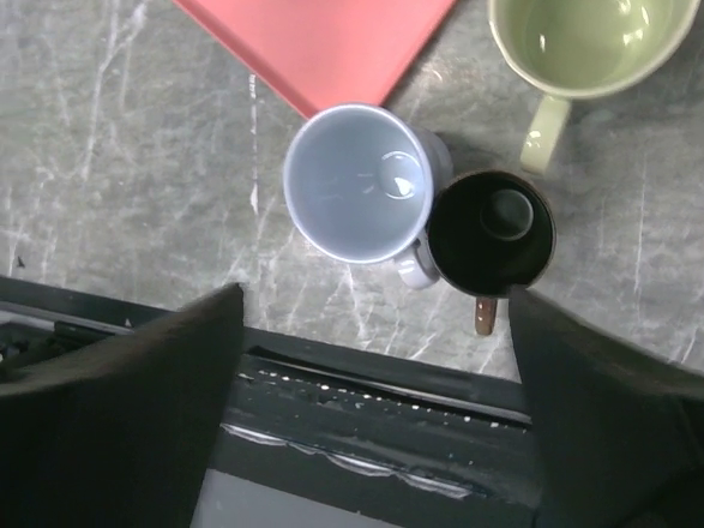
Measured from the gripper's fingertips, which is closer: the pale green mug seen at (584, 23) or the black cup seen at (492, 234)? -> the black cup
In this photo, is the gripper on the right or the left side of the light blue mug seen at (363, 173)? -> right
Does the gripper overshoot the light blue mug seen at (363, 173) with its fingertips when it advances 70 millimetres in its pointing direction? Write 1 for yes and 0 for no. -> 0
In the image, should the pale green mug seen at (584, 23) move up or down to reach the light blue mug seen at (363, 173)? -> down
